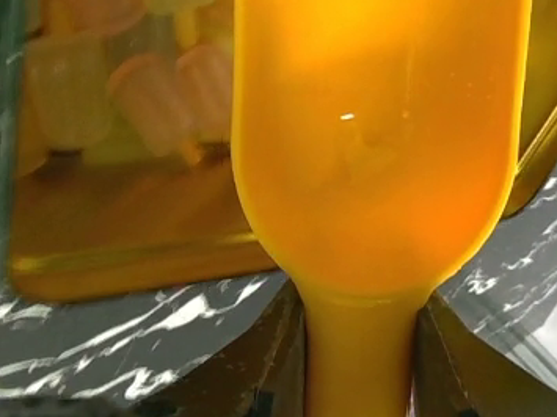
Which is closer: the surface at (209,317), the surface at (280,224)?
the surface at (280,224)
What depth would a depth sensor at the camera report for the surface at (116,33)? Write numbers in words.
fifteen centimetres
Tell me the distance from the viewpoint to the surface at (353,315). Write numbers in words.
eleven centimetres
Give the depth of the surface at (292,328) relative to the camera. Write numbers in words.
eleven centimetres
